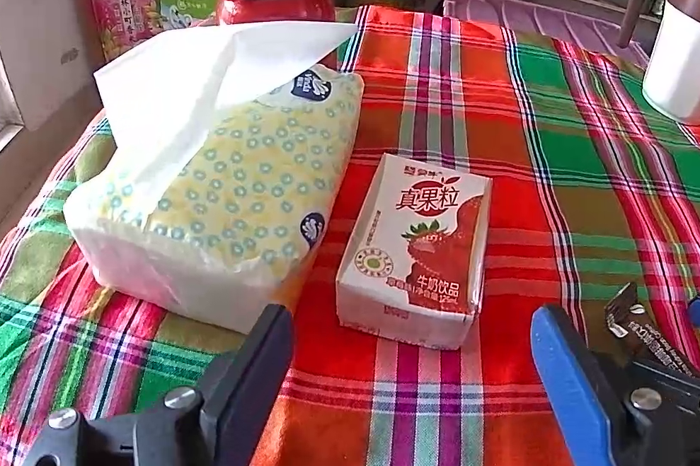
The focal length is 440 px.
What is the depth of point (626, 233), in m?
0.227
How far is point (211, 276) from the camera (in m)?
0.134
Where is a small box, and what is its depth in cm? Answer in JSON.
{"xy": [410, 274], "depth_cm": 15.7}
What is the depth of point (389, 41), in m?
0.351
